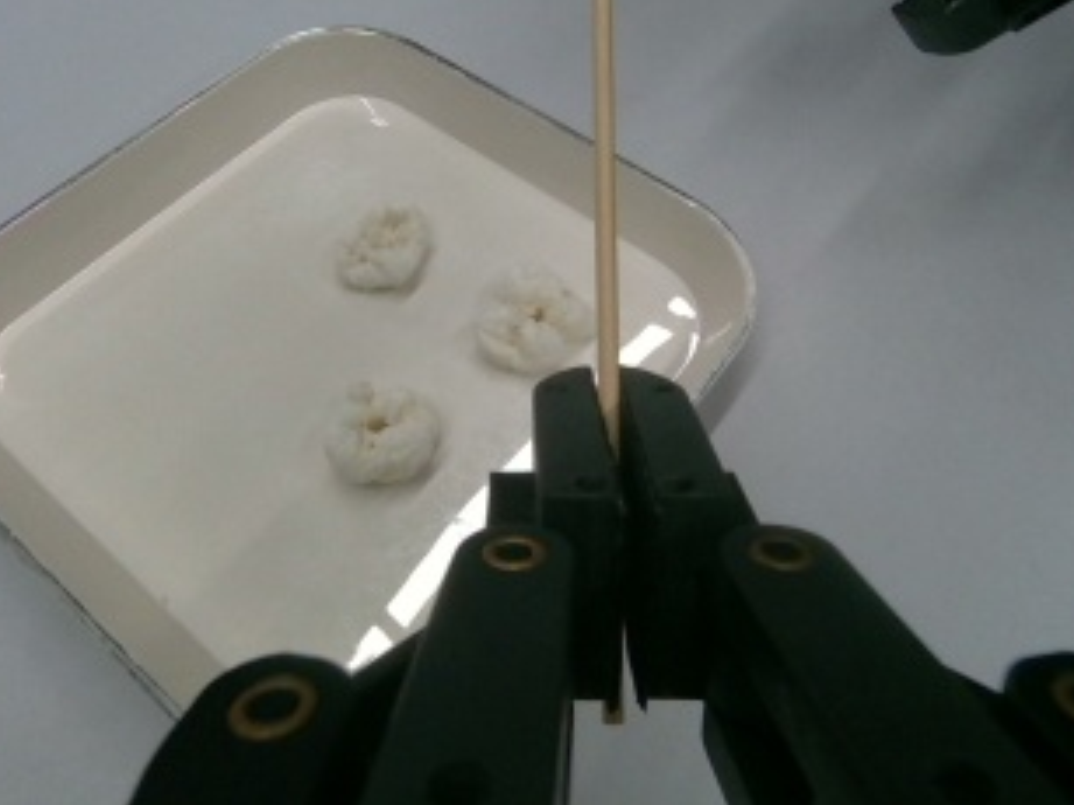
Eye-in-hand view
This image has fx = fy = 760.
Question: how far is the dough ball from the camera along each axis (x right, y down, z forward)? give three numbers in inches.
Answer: [-1.2, 0.4, 6.2]

